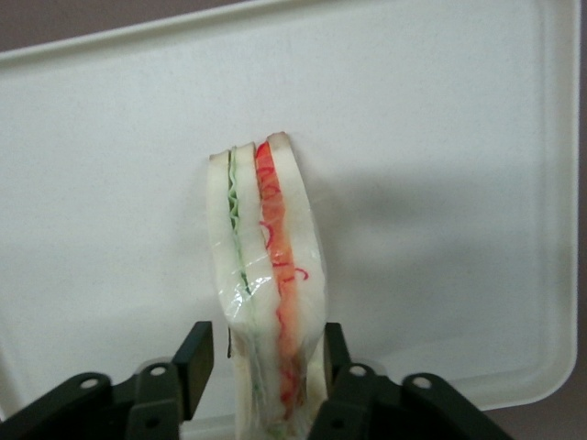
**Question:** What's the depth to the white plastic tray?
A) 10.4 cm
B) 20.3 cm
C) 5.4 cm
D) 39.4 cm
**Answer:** B) 20.3 cm

